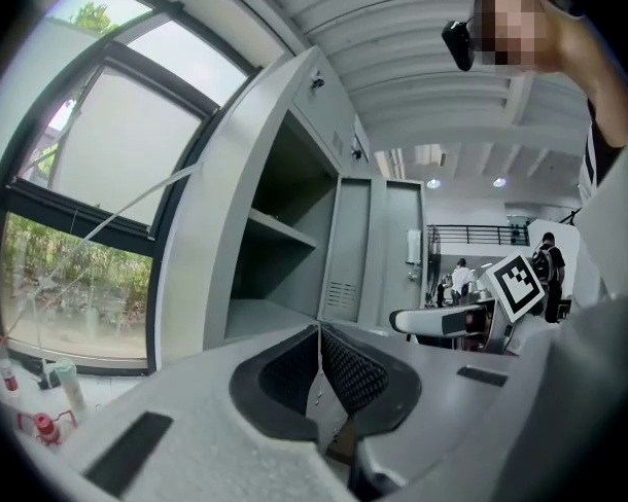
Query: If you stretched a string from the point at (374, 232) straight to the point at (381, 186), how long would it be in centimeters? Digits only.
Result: 14
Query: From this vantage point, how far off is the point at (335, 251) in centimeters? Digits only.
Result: 42
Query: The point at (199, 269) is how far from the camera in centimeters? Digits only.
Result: 19
